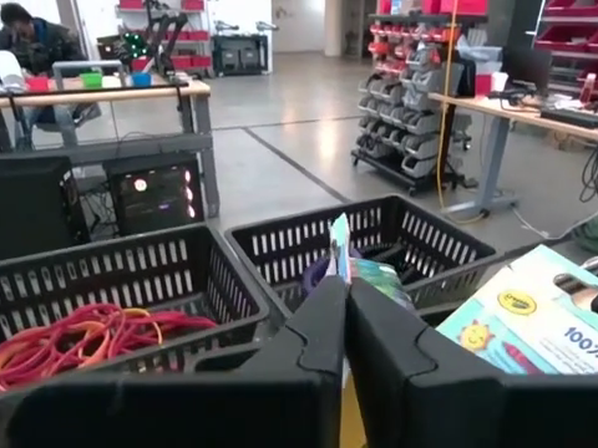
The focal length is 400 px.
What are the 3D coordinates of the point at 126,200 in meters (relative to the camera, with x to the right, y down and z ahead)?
(-0.943, -0.126, 2.226)

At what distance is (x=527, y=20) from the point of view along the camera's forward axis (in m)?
4.394

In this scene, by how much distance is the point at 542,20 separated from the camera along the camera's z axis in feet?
14.032

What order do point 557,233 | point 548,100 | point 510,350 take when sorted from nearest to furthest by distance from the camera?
1. point 510,350
2. point 548,100
3. point 557,233

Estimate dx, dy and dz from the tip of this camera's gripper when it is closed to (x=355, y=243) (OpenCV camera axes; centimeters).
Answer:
(3.3, -0.4, 21.8)

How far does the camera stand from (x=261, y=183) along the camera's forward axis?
10.482ft

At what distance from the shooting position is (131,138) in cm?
234.5

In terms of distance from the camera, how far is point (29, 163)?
193.8cm

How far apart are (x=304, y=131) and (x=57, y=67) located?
9.007 ft

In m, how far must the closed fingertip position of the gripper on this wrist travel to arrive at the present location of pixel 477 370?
0.053

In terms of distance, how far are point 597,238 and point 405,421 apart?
2.763 m

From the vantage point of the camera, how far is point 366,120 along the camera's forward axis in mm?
3435

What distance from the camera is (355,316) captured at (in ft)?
0.285

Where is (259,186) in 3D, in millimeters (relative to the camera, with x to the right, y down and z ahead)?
(-301, -294, 3140)

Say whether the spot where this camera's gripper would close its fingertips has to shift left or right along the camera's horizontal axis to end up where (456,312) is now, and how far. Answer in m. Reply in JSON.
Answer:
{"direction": "right", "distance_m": 0.062}

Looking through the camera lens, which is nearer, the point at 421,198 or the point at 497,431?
the point at 497,431

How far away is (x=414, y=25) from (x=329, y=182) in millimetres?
1266

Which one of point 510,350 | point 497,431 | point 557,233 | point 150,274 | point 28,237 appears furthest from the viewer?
point 557,233

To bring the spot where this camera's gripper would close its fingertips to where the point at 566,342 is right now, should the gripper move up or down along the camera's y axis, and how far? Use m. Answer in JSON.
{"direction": "down", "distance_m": 0.025}

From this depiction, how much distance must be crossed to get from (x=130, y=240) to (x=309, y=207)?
2.527 metres

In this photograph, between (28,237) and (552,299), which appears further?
(28,237)

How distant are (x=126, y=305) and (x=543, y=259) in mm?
250

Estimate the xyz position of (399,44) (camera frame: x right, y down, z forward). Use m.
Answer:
(0.761, -1.364, 3.033)

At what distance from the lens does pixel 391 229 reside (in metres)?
0.336

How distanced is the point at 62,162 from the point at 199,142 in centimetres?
75.3

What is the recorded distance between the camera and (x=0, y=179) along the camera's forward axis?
178.0cm

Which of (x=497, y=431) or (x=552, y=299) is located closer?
(x=497, y=431)
